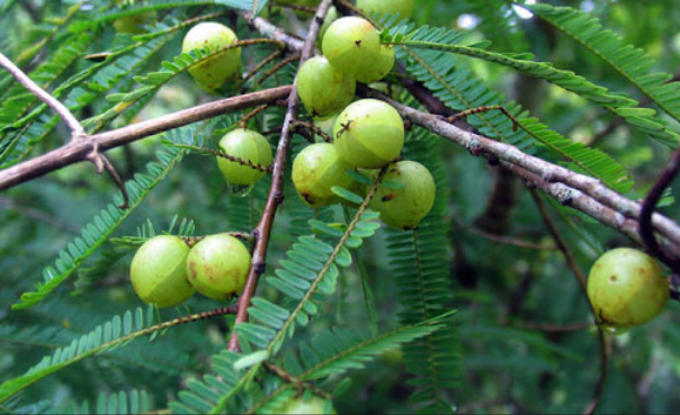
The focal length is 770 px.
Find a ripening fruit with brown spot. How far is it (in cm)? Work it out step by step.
Pixel: (627, 288)
Opposite edges: (590, 270), (663, 306)
Apparent span = √((663 − 590)² + (306 − 270)²) = 81 px
True span ≈ 2.9 cm
Depth = focal length × true span ÷ apparent span = 770 × 2.9 ÷ 81 = 27.6 cm
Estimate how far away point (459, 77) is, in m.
0.36
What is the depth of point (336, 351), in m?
0.27
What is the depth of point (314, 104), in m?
0.33
